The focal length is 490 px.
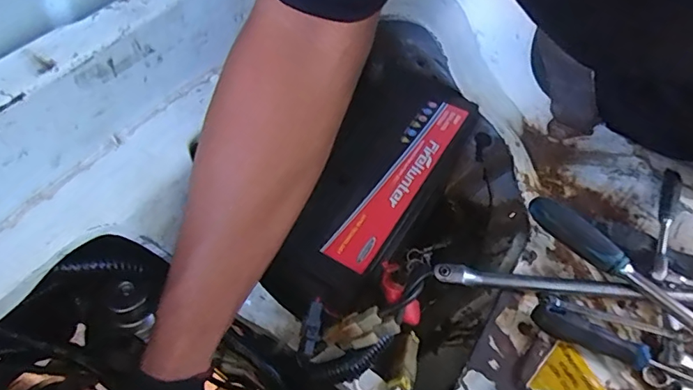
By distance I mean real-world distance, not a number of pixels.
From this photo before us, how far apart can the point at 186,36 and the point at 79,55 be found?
0.298 ft

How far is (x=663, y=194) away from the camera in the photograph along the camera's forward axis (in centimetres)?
55.4

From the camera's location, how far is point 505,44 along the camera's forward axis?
1.930 ft

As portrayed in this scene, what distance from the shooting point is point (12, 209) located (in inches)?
11.69

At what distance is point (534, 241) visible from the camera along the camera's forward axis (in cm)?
54.4

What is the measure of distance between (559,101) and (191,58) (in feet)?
1.340

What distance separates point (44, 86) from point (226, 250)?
0.151 metres

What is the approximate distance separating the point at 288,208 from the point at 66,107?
16.1 cm

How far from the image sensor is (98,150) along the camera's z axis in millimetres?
338

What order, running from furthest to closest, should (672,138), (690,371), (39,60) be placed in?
(672,138) → (690,371) → (39,60)

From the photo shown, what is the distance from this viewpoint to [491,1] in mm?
548

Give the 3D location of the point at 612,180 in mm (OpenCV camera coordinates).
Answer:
(305, -17, 582)

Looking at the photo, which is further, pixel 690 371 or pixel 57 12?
pixel 690 371

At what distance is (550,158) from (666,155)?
0.120 metres

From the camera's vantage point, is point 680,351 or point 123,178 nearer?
point 123,178

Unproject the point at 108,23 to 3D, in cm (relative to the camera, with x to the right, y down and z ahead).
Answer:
(-16.5, -11.9, 32.7)

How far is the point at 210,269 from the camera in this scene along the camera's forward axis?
0.311 meters

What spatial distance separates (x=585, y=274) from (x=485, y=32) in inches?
11.70

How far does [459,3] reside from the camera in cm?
57.2

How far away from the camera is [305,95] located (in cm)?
31.5

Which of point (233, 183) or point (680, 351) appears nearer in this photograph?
point (233, 183)

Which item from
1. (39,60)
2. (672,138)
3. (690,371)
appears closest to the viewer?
(39,60)

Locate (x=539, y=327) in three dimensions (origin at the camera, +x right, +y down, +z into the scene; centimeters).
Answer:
(18.1, 12.5, 47.0)
